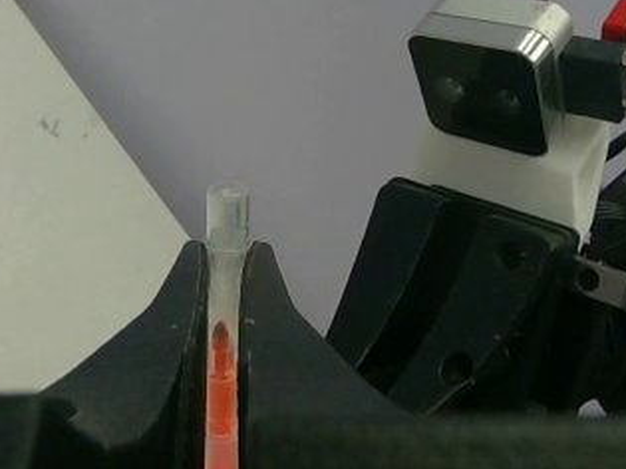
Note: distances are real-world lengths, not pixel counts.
how far away is the spot at pixel <507, 62> from the spot at pixel <303, 62>
No need to be exact.
608mm
how far away is the spot at pixel <557, 396> from the spot at pixel <142, 163>
No need to be exact.
712mm
how far away is the spot at pixel <505, 305> from the spot at pixel <193, 90>
No need to be exact.
690mm
depth of the spot at pixel <416, 289>
No need to be exact.
222mm
How far away from the viewer does the spot at pixel <505, 305> sit? No need to be exact.
204mm
Say the depth of the spot at pixel <193, 90>. No need to be exact.
846mm
